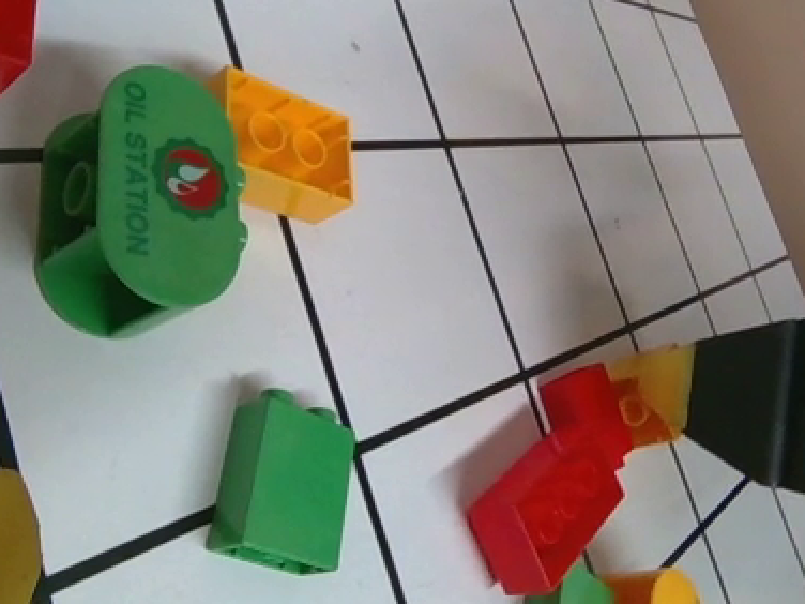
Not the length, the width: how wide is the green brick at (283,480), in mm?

35 mm

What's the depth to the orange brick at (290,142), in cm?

25.4 cm

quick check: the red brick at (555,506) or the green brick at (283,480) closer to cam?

The green brick

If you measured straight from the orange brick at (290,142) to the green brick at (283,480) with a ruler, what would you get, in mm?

97 mm

